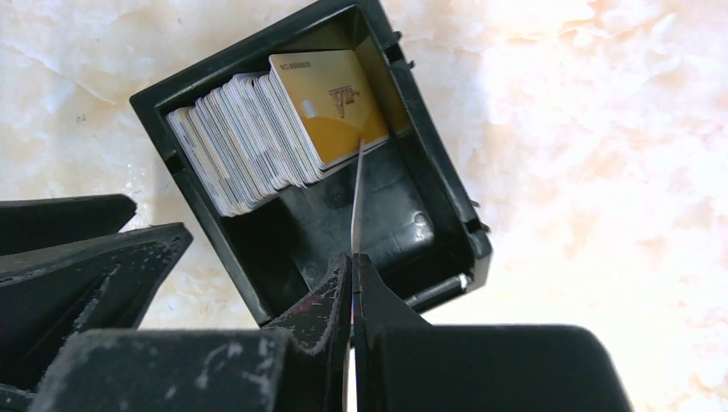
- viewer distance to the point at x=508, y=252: 268mm
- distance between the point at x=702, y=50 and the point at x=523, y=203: 161mm
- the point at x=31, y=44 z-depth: 227mm
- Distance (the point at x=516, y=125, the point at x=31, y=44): 314mm
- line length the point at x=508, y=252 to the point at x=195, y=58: 249mm
